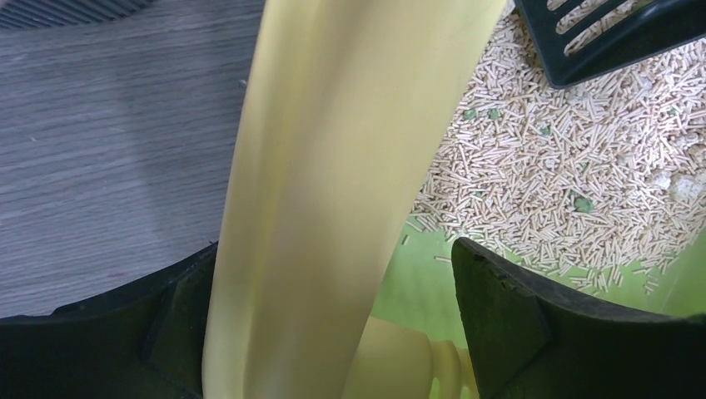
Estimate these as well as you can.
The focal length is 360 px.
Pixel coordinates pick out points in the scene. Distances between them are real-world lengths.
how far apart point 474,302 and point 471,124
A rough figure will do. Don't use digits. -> Eight centimetres.
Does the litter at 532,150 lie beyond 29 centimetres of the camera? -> Nope.
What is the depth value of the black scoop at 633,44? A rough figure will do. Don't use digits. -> Fifteen centimetres.
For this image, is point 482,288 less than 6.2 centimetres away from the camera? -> Nope.
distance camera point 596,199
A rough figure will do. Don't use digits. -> Eighteen centimetres.
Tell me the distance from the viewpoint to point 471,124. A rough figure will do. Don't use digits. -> Seventeen centimetres.
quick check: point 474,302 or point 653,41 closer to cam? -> Point 474,302.
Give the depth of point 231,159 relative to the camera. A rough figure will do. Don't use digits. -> Seventeen centimetres.
